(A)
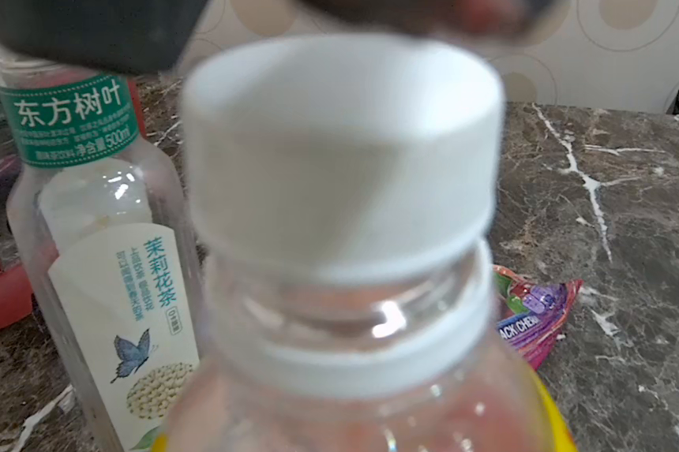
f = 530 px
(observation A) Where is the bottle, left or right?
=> left
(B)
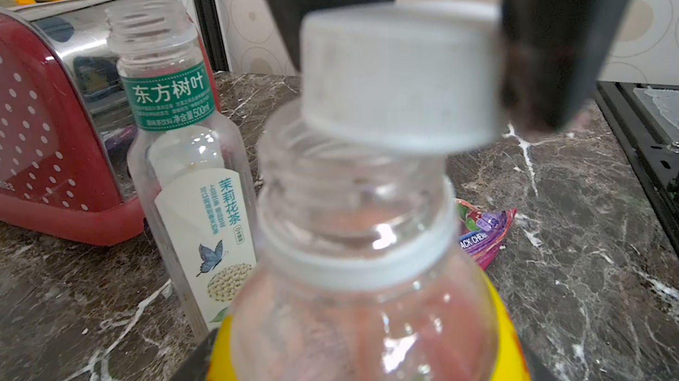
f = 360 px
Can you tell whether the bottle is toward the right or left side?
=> left
